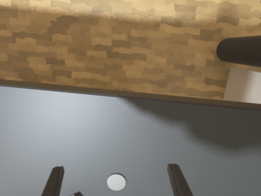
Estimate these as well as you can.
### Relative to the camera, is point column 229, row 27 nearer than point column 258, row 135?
no

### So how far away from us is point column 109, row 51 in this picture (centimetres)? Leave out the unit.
79.6

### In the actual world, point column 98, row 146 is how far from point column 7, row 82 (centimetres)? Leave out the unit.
12.9

